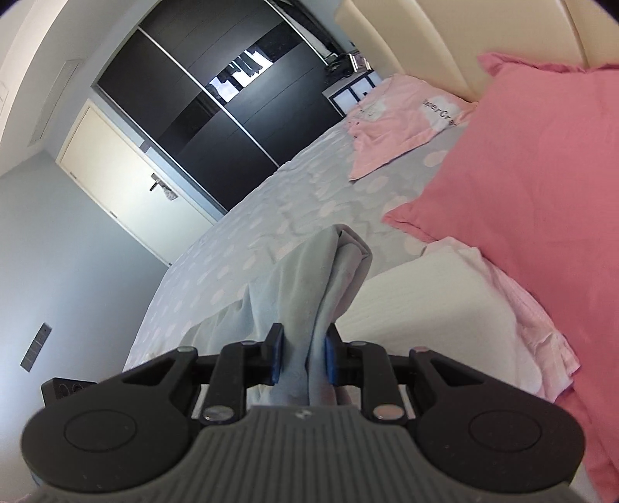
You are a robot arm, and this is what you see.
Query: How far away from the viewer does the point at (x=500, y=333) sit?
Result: 21 cm.
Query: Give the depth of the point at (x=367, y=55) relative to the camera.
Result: 117 cm.
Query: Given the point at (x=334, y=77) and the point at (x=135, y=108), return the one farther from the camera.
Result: The point at (x=135, y=108).
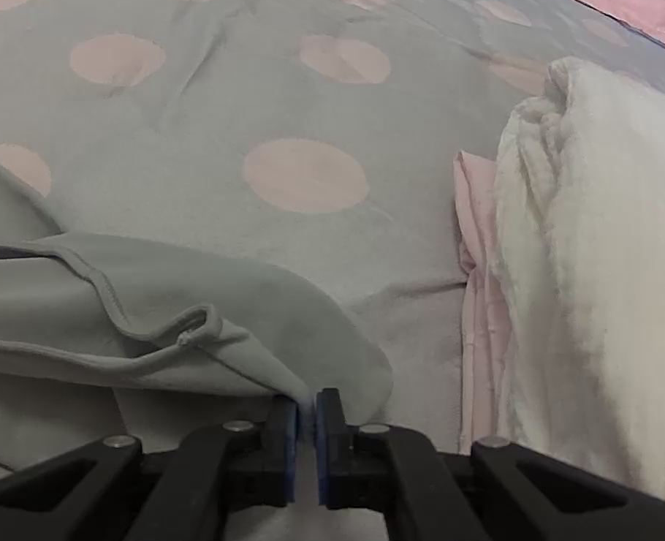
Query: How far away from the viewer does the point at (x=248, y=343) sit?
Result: 14 cm.
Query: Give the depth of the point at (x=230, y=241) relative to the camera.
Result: 27 cm.
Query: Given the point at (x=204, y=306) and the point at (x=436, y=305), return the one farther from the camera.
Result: The point at (x=436, y=305).
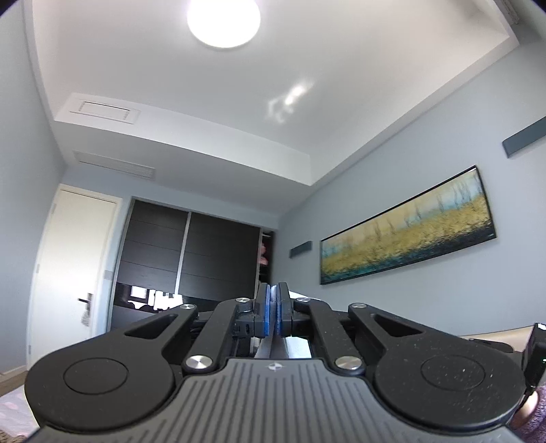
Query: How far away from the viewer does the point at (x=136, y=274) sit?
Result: 237 cm.
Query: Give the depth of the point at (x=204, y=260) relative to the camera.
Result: 275 cm.
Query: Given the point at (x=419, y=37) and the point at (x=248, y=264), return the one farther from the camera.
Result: The point at (x=248, y=264).
